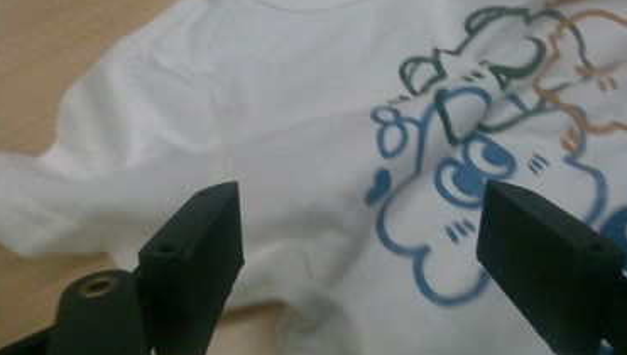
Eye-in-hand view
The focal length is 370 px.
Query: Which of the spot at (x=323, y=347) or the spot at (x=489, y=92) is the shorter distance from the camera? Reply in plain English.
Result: In this photo, of the spot at (x=323, y=347) and the spot at (x=489, y=92), the one closer to the camera is the spot at (x=323, y=347).
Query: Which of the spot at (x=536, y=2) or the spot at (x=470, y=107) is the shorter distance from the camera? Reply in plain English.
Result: In this photo, of the spot at (x=536, y=2) and the spot at (x=470, y=107), the one closer to the camera is the spot at (x=470, y=107).
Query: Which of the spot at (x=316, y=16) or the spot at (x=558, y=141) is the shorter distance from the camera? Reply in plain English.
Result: In this photo, of the spot at (x=316, y=16) and the spot at (x=558, y=141), the one closer to the camera is the spot at (x=558, y=141).
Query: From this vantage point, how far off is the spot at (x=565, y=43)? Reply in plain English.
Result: By my estimate, the spot at (x=565, y=43) is 19.4 centimetres from the camera.
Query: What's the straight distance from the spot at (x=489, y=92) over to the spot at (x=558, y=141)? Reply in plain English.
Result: The Euclidean distance from the spot at (x=489, y=92) to the spot at (x=558, y=141) measures 4.1 centimetres.
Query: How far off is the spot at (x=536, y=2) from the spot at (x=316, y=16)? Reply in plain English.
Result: The distance of the spot at (x=316, y=16) from the spot at (x=536, y=2) is about 12.1 centimetres.
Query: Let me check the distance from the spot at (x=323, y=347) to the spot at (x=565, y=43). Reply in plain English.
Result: As the crow flies, the spot at (x=323, y=347) to the spot at (x=565, y=43) is 19.9 centimetres.
